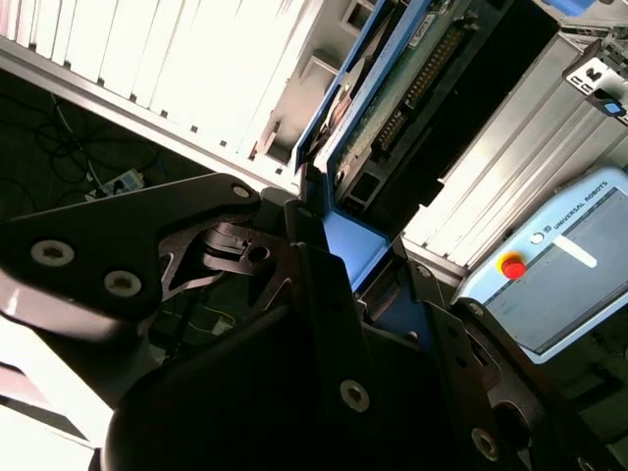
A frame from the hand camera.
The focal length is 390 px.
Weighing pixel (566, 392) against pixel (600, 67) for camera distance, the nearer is pixel (600, 67).
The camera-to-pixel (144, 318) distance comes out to 7 cm.
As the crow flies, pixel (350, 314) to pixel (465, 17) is 9 cm.
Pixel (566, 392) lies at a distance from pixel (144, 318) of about 248 cm.
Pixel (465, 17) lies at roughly 11 cm from the camera.
